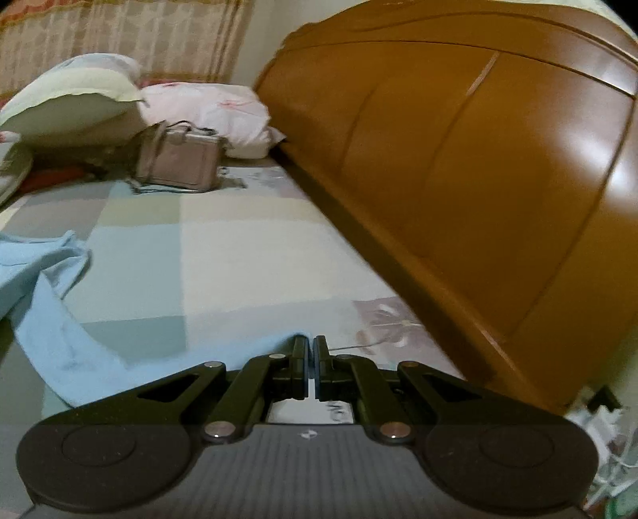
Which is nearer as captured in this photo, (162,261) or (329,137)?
(162,261)

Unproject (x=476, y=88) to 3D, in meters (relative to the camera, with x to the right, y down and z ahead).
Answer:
(0.274, -0.304, 0.361)

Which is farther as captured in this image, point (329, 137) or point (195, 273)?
point (329, 137)

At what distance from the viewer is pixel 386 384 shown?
0.248ft

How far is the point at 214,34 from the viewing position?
5.477 ft

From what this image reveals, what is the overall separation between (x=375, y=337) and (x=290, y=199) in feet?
1.432

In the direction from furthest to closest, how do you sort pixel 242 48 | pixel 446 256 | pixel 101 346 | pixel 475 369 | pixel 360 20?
pixel 242 48 > pixel 360 20 > pixel 446 256 > pixel 475 369 > pixel 101 346

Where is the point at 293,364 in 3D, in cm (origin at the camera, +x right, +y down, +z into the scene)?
(-0.5, 3.2, 10.1)

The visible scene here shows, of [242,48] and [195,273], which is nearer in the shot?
[195,273]

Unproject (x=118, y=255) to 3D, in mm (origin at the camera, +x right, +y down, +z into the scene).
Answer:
(-298, -29, 398)

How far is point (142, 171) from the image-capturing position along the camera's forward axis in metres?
0.610

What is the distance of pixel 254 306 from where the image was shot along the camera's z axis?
0.387 meters

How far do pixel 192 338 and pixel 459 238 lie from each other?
37.4 cm

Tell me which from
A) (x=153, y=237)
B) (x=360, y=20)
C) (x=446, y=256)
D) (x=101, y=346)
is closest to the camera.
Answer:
(x=101, y=346)

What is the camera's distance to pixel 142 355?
0.918 ft

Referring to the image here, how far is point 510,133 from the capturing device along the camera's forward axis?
310mm

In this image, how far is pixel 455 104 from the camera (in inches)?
15.51

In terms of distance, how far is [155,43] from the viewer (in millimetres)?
1540

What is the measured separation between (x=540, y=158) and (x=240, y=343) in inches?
17.24

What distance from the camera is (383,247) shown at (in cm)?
50.2

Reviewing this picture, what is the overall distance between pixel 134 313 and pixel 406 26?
832 mm

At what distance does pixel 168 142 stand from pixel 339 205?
0.424m

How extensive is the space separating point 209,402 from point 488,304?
36.8cm
